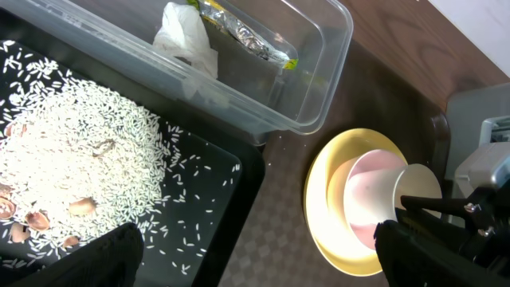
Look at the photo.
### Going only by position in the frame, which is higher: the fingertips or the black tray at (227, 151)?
The black tray at (227, 151).

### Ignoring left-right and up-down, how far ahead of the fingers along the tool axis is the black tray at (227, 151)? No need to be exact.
0.18 m.

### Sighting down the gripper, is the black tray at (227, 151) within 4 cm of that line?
No.

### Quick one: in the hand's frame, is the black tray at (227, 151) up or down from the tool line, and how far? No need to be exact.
Down: 0.06 m.

